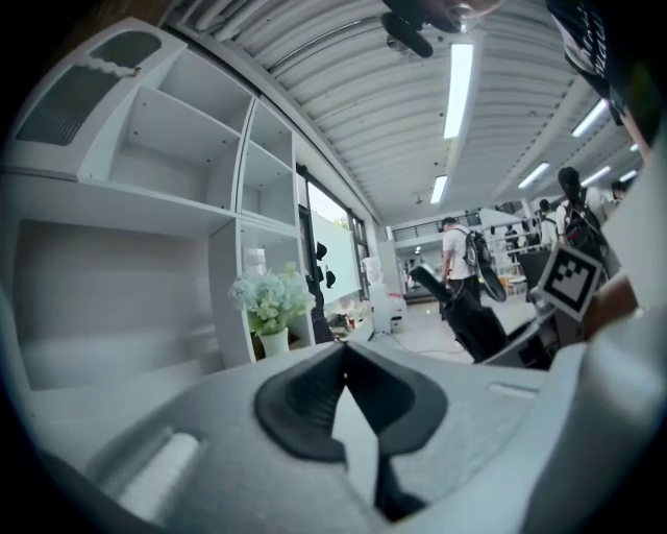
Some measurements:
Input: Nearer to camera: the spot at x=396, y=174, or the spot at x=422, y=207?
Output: The spot at x=396, y=174 is closest.
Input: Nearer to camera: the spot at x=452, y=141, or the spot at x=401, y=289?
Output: The spot at x=452, y=141 is closest.
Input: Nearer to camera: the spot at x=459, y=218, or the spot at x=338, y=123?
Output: The spot at x=338, y=123 is closest.
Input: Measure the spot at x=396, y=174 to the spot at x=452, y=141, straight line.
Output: Best guess: 3.6 feet.
